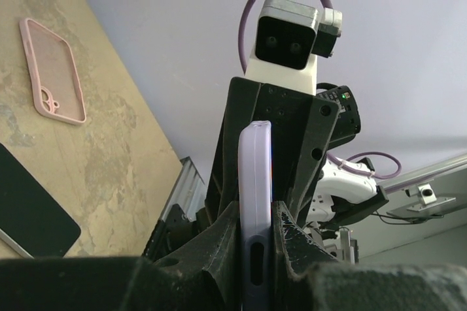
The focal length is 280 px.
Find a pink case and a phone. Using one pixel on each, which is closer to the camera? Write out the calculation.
Pink case: pixel (51, 65), depth ≈ 41.5 cm
Phone: pixel (255, 143), depth ≈ 10.8 cm
Depths: 10.8 < 41.5
Closer: phone
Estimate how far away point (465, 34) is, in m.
0.670
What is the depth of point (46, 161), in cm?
35.8
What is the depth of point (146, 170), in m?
0.577
